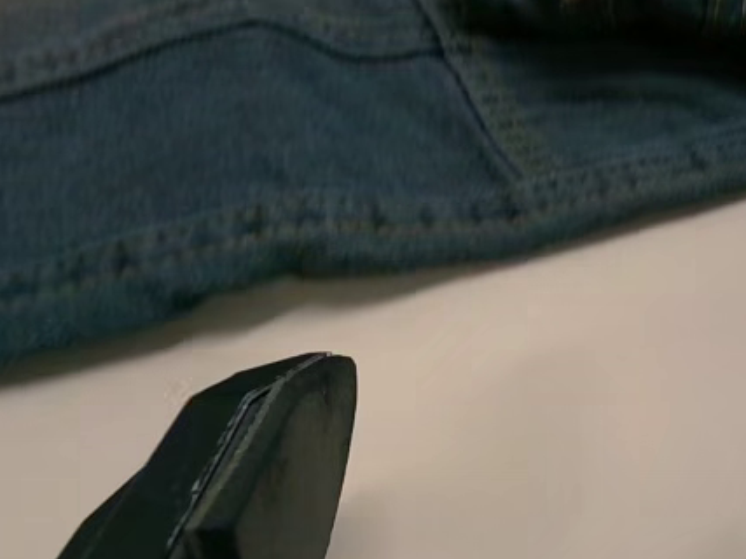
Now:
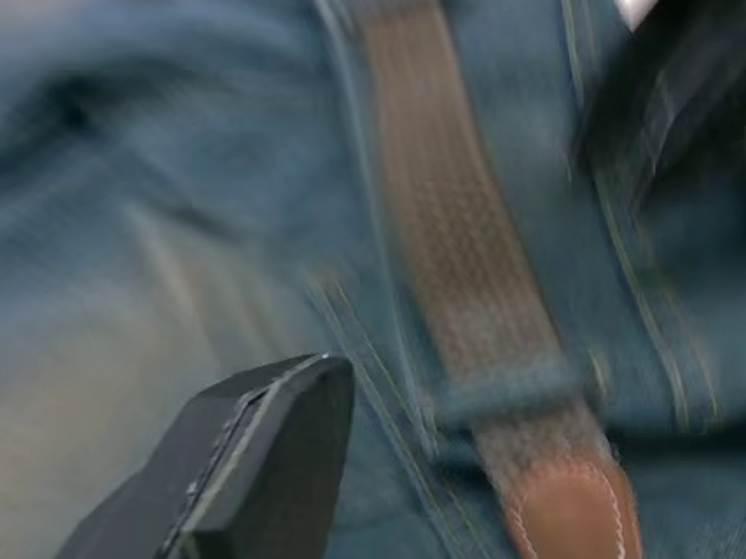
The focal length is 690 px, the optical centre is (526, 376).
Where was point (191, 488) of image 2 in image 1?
on the gripper
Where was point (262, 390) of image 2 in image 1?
on the gripper
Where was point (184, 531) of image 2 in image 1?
on the gripper
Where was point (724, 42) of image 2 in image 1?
out of view
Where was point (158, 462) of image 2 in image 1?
on the gripper
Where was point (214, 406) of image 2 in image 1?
on the gripper
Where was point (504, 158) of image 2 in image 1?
out of view
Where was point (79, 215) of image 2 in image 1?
out of view
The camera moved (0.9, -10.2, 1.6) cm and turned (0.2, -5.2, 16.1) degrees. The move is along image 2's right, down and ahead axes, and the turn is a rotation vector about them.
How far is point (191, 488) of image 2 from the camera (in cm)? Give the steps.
Same point in image 1: it moves with the camera, so can't triangulate
Estimated depth: about 6.2 cm
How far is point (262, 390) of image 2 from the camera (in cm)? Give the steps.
Same point in image 1: it moves with the camera, so can't triangulate
Estimated depth: about 7.6 cm
